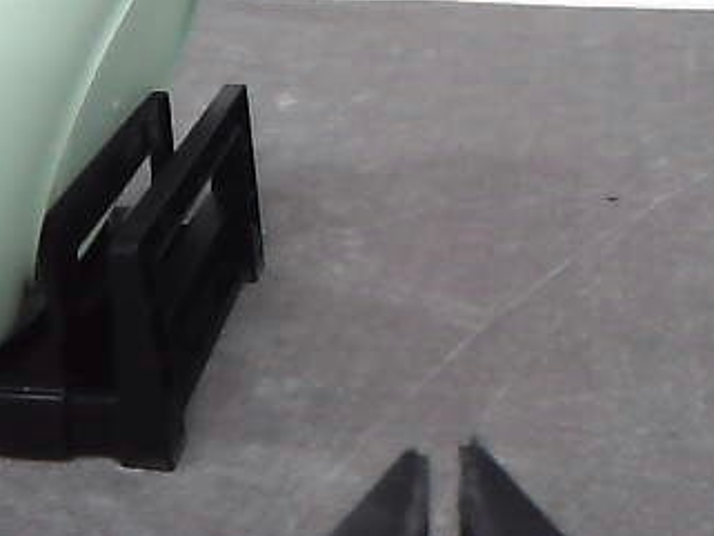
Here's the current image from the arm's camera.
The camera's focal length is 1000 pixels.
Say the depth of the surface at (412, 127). The depth is 0.509 metres.
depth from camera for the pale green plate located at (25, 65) Estimated at 0.231 metres.
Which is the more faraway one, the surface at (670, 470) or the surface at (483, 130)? That's the surface at (483, 130).
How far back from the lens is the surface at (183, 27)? The surface at (183, 27) sits about 0.336 metres away.
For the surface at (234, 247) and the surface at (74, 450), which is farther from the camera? The more distant is the surface at (234, 247).
